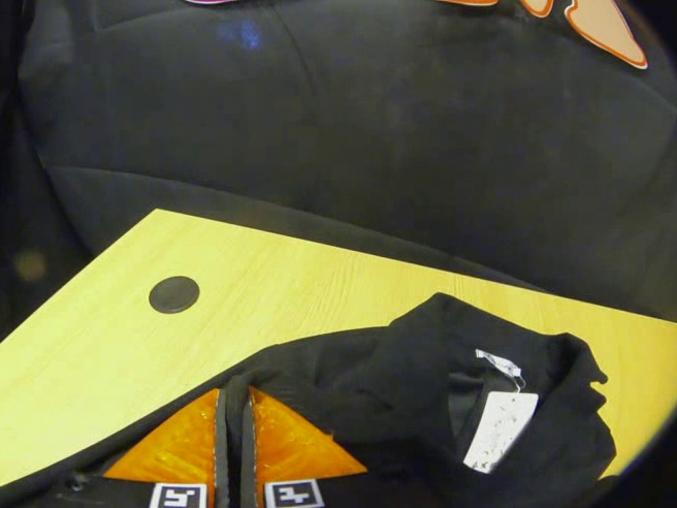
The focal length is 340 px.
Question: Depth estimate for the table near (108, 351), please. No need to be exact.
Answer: 218 millimeters

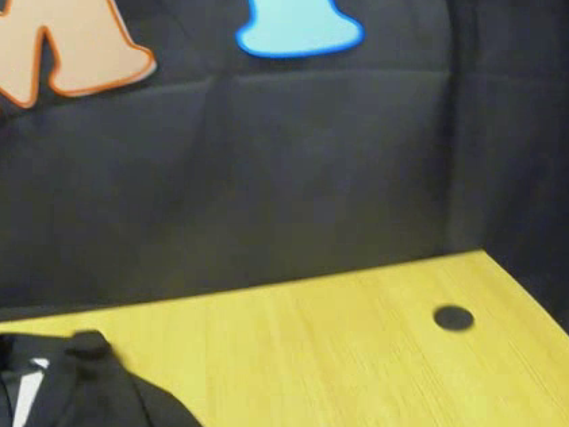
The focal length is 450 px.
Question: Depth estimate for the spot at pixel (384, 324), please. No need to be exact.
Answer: 501 millimeters

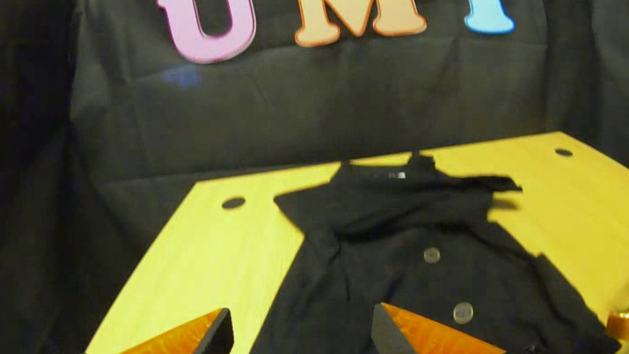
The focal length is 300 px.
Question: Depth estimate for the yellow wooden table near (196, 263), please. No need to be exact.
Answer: 365 millimeters

